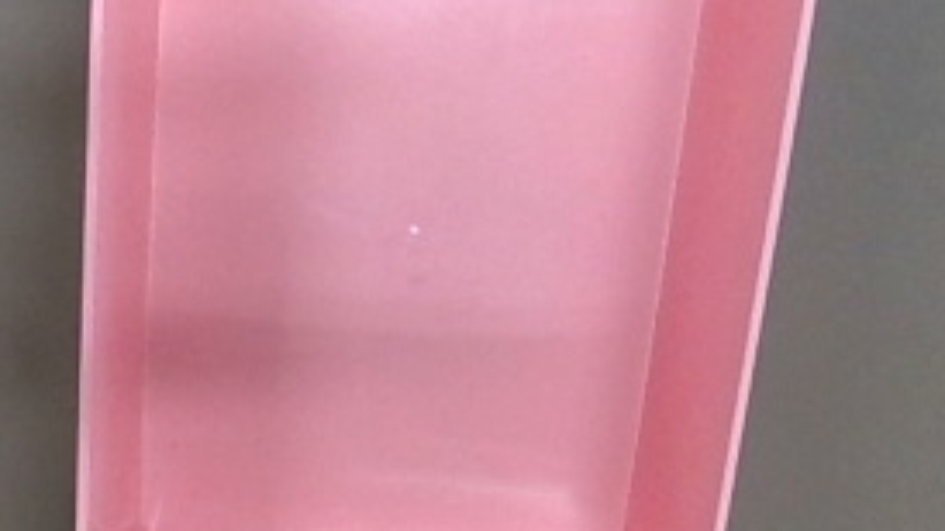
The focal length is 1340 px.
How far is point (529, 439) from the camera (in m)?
0.592
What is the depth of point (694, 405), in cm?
52.8
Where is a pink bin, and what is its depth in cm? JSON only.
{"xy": [446, 91], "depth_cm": 54.9}
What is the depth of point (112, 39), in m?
0.463
